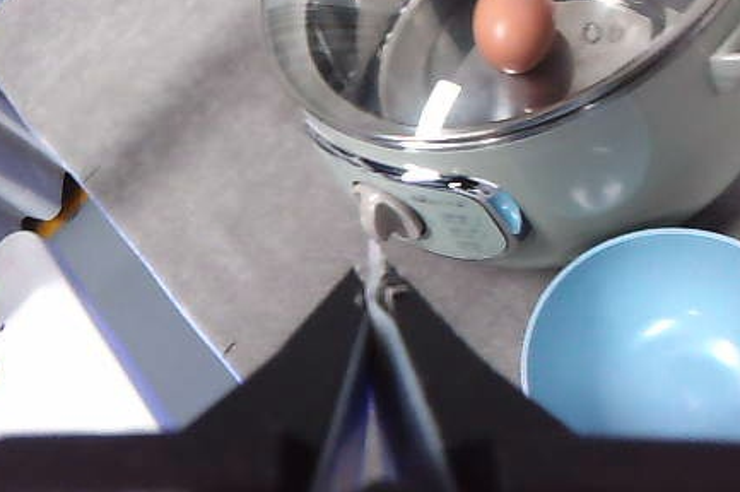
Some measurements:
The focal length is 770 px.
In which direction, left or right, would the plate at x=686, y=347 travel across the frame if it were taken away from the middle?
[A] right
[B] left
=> [A]
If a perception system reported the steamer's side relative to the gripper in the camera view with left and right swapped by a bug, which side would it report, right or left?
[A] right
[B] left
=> [B]
